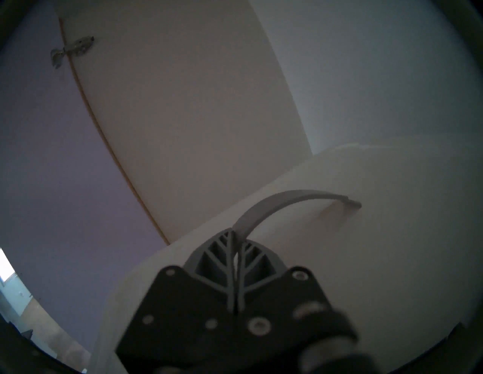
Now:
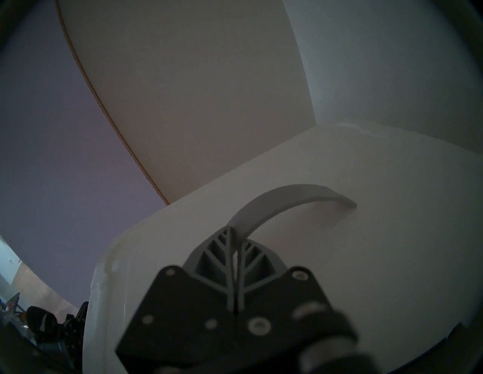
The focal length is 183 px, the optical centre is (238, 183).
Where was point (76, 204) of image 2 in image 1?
[109, 276]
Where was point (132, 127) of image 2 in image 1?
[163, 211]
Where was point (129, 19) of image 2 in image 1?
[158, 118]
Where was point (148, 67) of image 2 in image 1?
[177, 162]
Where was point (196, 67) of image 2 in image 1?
[217, 159]
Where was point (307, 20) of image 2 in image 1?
[312, 108]
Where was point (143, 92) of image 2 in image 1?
[173, 183]
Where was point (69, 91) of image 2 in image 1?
[106, 180]
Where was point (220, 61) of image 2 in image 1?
[237, 152]
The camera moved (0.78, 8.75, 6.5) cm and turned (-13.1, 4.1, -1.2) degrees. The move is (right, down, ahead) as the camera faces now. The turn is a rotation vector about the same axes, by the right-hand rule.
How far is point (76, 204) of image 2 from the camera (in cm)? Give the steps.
Same point in image 1: (109, 276)
Lens distortion: too large to triangulate
Depth by eye ≈ 39.0 cm
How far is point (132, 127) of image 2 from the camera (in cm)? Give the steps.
Same point in image 1: (163, 211)
Lens distortion: too large to triangulate
Depth by eye ≈ 38.4 cm
